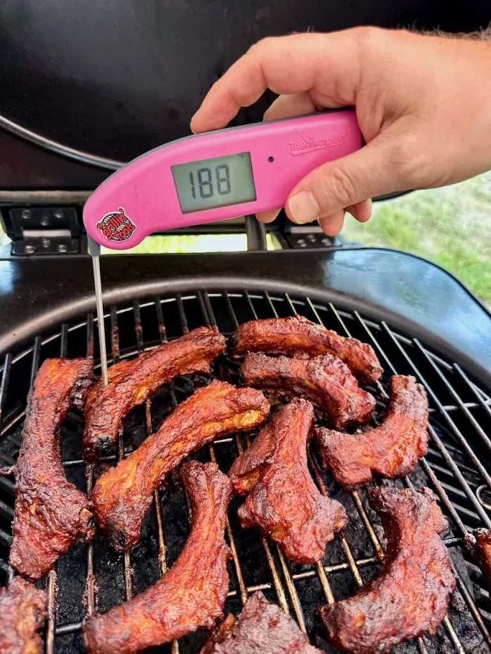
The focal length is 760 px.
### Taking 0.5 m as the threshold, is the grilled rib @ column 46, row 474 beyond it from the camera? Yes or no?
No

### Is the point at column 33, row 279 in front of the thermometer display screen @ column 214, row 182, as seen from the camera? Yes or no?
No

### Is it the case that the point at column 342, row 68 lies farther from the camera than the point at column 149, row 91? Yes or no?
No

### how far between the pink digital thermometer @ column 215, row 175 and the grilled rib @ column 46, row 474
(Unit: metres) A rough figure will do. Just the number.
0.18

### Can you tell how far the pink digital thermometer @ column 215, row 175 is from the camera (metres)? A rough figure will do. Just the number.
0.40

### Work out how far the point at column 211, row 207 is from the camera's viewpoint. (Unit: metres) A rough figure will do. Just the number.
0.41

